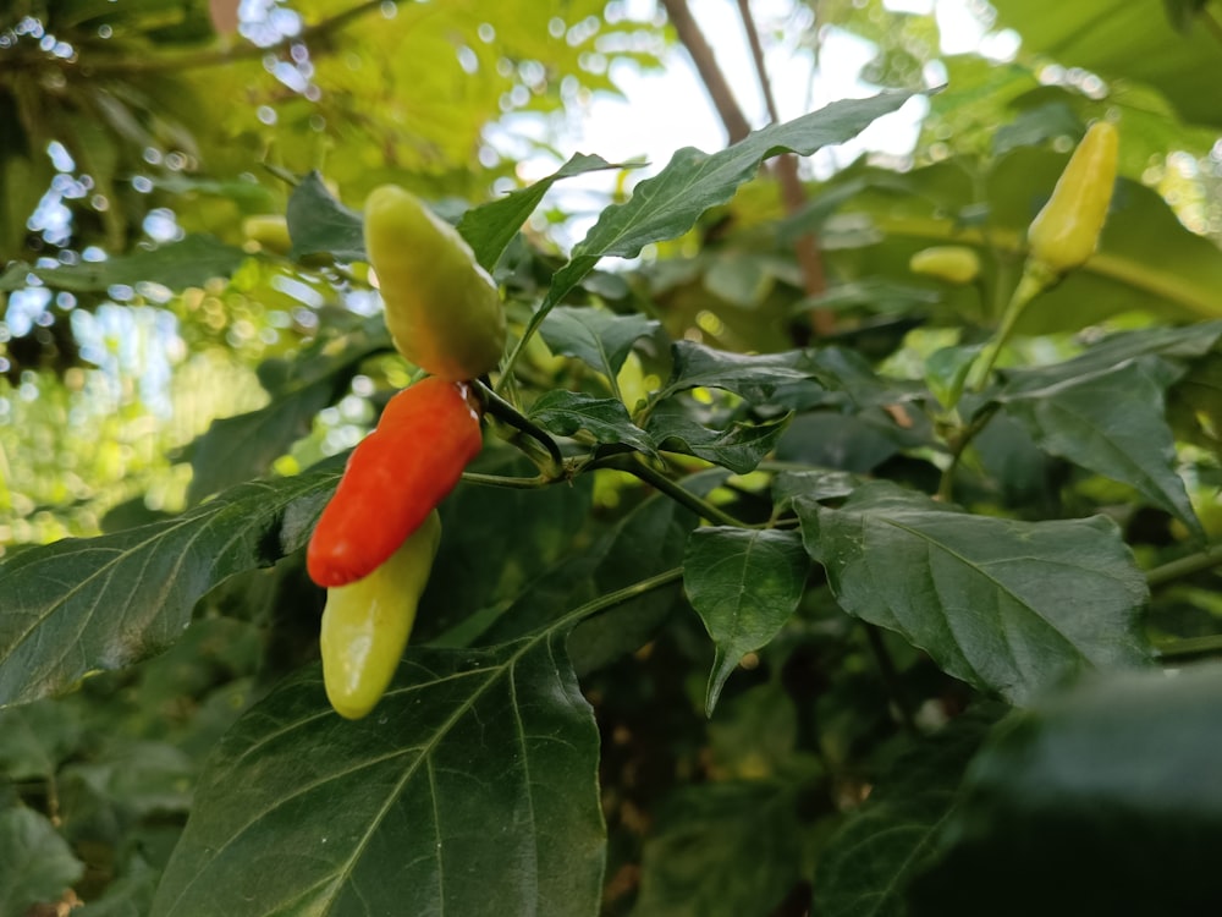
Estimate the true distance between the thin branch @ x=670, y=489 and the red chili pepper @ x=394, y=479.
5.6 centimeters
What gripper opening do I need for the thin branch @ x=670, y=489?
0.3 centimeters
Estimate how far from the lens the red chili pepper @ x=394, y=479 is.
13.9 centimeters
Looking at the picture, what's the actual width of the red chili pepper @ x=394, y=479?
1.3 centimeters
